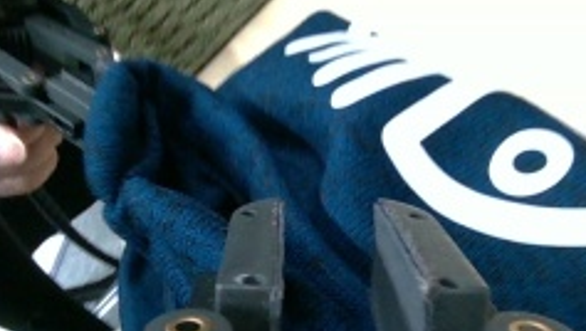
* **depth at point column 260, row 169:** 19.3 centimetres
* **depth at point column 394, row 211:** 11.1 centimetres
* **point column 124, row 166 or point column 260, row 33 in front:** point column 124, row 166
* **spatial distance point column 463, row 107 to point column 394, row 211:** 9.9 centimetres
